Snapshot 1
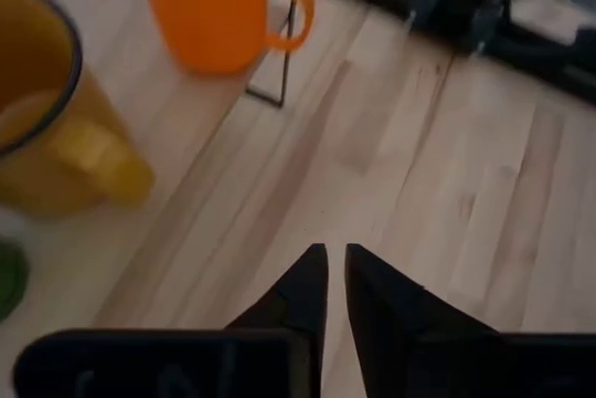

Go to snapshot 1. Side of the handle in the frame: left.
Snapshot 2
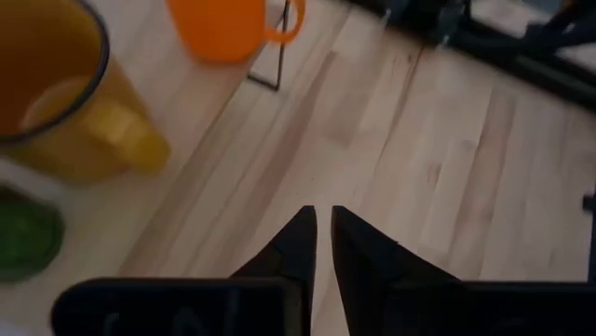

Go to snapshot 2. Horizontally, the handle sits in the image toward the left.
